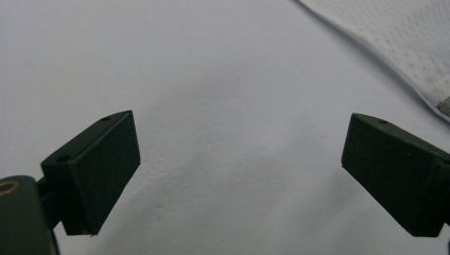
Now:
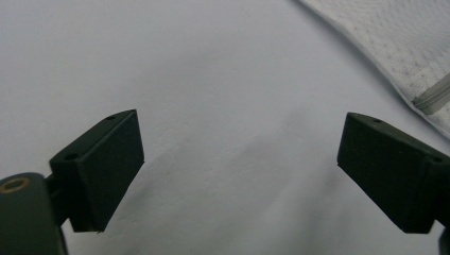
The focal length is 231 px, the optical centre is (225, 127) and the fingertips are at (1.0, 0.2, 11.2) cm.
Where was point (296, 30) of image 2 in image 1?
[317, 43]
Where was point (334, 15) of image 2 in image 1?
[355, 28]
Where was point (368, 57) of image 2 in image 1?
[389, 66]
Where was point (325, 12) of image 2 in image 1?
[346, 26]
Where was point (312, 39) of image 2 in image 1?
[333, 51]
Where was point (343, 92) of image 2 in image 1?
[364, 99]
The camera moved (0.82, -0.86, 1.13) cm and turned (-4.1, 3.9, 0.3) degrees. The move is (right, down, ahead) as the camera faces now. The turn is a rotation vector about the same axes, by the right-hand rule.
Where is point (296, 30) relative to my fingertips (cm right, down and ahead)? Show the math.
Same point in image 1: (317, 43)
Lens distortion: small
Without the rotation = (317, 43) rotated by (4.1, -3.9, -0.3) degrees = (301, 26)
Parallax in x = 301 - 296 = 5 px, too small to triangulate
Depth by eye ≈ 16.3 cm
Right of the camera = (x - centre x) · depth / focal length = (296 - 225) · 16.3 / 231 = 5.0 cm
Down from the camera = (y - centre y) · depth / focal length = (30 - 127) · 16.3 / 231 = -6.8 cm
Offset = (right, down, depth) - fingertips = (5.0, -6.8, 16.3) - (1.0, 0.2, 11.2) = (4.0, -7.0, 5.1) cm
Between the fingers? no
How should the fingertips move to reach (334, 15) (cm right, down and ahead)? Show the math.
Same point in image 1: (355, 28)
Lens distortion: small
Without the rotation = (355, 28) rotated by (4.1, -3.9, -0.3) degrees = (338, 11)
Parallax in x = 338 - 334 = 4 px, too small to triangulate
Depth by eye ≈ 17.0 cm
Right of the camera ≈ 8.2 cm
Down from the camera ≈ -8.3 cm
Offset = (right, down, depth) - fingertips = (8.2, -8.3, 17.0) - (1.0, 0.2, 11.2) = (7.2, -8.5, 5.8) cm
Between the fingers? no
